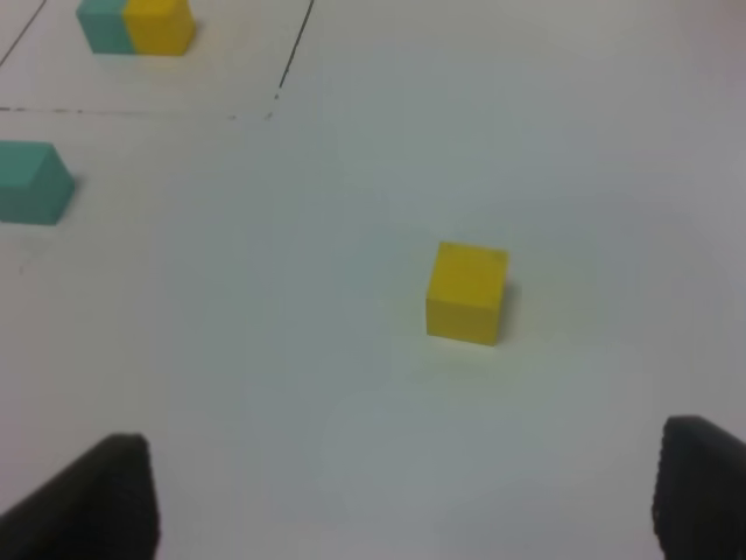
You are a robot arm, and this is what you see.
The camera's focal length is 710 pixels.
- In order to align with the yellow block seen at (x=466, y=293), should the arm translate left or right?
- Right.
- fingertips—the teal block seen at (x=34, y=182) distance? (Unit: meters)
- 0.419 meters.
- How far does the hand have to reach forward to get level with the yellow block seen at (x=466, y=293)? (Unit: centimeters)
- 25.4 centimeters.
